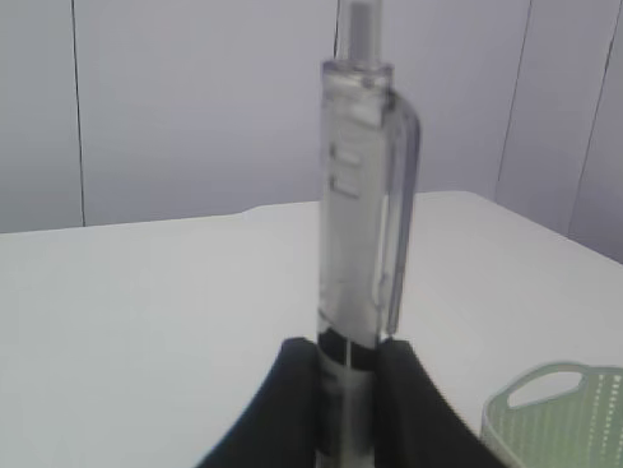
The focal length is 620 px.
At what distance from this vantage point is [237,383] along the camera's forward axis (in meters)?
0.527

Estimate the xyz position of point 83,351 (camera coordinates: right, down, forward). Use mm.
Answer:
(-196, 101, 552)

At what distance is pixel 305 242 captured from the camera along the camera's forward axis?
2.686 ft

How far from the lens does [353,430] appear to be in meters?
0.114

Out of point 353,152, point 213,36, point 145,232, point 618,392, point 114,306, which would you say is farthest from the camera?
point 213,36

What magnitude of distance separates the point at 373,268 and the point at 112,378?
46.4 centimetres

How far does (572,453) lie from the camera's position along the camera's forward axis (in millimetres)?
434

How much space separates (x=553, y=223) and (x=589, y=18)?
35.4 cm

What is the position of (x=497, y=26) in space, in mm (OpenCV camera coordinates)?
(325, -363, 1084)

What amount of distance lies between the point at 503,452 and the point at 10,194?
29.92 inches

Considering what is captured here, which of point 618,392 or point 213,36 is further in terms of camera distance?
point 213,36

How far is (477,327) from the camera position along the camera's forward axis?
25.55 inches

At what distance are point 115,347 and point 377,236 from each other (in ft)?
1.656

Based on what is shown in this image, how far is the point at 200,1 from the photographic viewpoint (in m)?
0.878

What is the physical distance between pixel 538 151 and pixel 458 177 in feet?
0.499

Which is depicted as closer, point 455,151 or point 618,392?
point 618,392

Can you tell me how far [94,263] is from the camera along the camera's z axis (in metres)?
0.713

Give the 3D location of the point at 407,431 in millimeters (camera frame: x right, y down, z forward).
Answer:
(13, 27, 86)

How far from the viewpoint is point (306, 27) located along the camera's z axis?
95.4 centimetres

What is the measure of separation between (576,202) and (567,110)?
0.521 feet

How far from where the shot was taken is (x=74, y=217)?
92.4 centimetres

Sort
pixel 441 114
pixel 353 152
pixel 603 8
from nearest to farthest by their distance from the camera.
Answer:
pixel 353 152 < pixel 603 8 < pixel 441 114

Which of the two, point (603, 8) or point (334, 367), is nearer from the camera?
point (334, 367)
